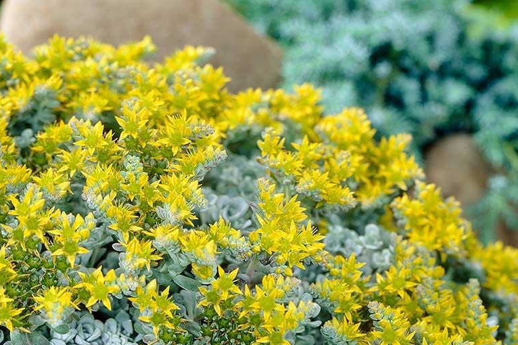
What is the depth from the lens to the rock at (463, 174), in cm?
145.4
